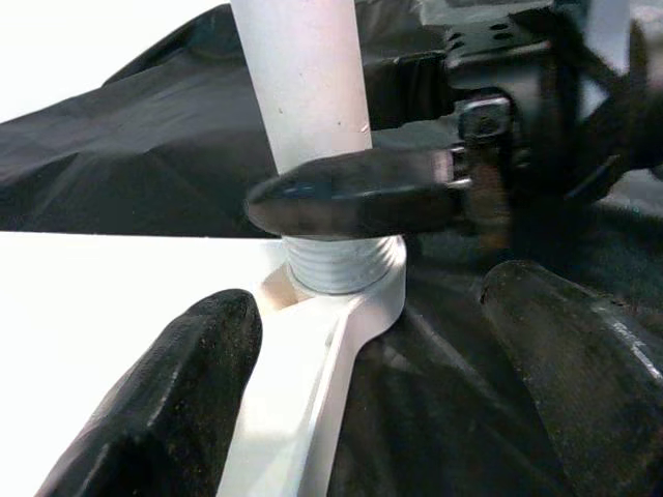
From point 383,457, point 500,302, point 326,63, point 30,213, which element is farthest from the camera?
point 30,213

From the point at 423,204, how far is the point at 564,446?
2.52 inches

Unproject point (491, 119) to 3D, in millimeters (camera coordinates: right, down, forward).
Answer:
(46, -38, 123)

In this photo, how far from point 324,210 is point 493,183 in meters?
0.05

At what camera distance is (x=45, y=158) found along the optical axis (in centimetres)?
37.3

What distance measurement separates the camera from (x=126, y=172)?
1.112 ft

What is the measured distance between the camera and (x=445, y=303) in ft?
0.71

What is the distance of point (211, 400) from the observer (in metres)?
0.07

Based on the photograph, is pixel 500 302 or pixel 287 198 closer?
pixel 500 302

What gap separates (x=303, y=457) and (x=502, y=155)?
110 mm

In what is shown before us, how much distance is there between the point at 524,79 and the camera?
0.12m

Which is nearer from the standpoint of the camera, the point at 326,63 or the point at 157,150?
the point at 326,63

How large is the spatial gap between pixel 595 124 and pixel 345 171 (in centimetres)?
7.0

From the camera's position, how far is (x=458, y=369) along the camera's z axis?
18.9 cm

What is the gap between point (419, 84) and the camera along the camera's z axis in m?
0.17

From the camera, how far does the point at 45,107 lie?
0.48m

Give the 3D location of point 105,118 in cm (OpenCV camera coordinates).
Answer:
(-24.3, -13.8, 44.1)

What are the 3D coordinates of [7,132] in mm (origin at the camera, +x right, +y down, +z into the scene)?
(-348, -125, 443)

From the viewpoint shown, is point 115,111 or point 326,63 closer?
point 326,63

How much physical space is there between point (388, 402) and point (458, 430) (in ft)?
0.10

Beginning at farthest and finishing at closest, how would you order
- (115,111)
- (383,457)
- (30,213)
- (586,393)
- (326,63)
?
1. (115,111)
2. (30,213)
3. (383,457)
4. (326,63)
5. (586,393)

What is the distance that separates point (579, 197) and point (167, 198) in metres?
0.28

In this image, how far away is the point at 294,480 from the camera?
125 millimetres
